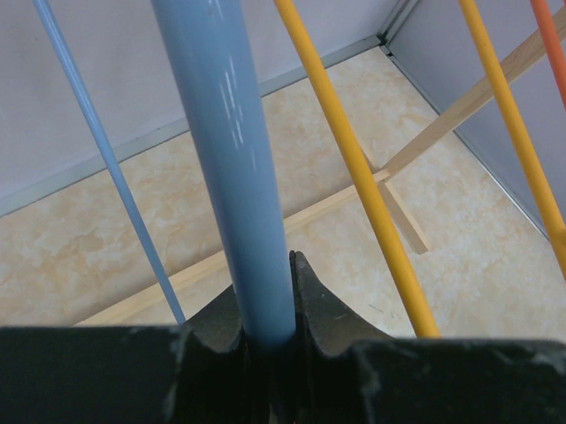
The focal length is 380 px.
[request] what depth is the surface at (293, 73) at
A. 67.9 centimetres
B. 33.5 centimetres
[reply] A.
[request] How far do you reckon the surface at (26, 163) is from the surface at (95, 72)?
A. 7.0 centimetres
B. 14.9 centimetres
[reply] B.
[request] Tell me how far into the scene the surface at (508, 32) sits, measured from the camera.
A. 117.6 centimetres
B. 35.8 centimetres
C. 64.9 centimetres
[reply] C.
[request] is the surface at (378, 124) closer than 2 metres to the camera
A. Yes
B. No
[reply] A.
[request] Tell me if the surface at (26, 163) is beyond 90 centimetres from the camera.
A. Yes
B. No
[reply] B.
